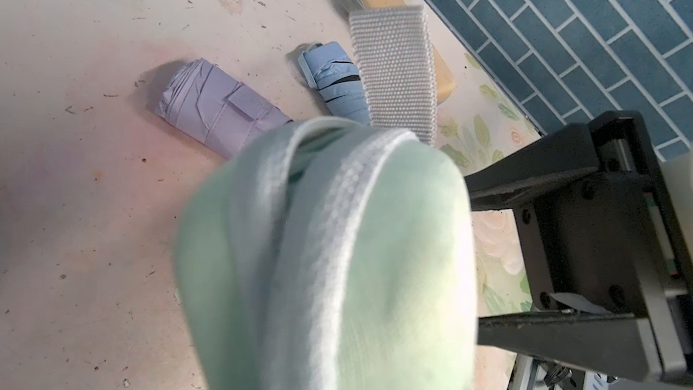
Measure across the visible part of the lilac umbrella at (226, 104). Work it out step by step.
True span ≈ 6.2 cm
Opposite edges: (201, 143), (241, 82)
Apparent span = sqrt((241 - 201)^2 + (143 - 82)^2) = 73 px
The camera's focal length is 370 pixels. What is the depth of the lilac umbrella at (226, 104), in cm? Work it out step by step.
Distance from the camera = focal length * true span / apparent span = 370 * 6.2 / 73 = 31.4 cm
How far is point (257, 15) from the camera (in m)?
0.409
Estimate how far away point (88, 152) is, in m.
0.278
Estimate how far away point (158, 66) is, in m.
0.329
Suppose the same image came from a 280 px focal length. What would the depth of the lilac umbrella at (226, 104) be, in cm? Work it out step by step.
Distance from the camera = focal length * true span / apparent span = 280 * 6.2 / 73 = 23.8 cm
